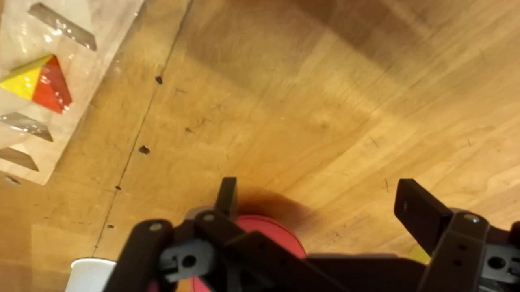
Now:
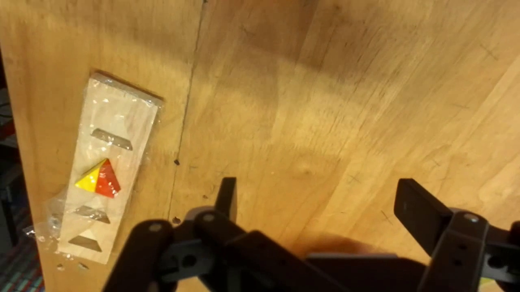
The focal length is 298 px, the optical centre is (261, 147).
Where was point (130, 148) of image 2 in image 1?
[92, 47]
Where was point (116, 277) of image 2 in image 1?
on the gripper
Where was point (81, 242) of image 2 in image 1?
[11, 156]
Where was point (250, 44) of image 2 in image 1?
out of view
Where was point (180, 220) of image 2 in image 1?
[150, 150]
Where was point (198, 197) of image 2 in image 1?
[179, 128]
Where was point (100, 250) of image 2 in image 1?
[36, 169]
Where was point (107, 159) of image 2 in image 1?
[54, 57]
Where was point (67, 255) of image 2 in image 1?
out of view
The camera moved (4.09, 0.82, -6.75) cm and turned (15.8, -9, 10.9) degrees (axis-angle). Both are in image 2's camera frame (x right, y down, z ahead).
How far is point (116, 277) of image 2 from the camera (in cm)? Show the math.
Match in image 1: it moves with the camera, so can't triangulate
Depth by eye ≈ 8.4 cm
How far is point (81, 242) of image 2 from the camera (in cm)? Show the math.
Match in image 1: (11, 156)
Lens distortion: small
With the camera's turn undone = (11, 156) rotated by (-15.8, 9, -10.9) degrees = (82, 277)
Shift in y = 277 - 242 = 35 px
Pixels from centre = 277 - 147 = 130 px
Depth = (focal length * move down - pixels from centre * move ahead) / shift = (298 * 0.82 - 130 * (-6.75)) / 35 = (244.36 - (-877.5)) / 35 = 1121.86 / 35 = 32.1 cm
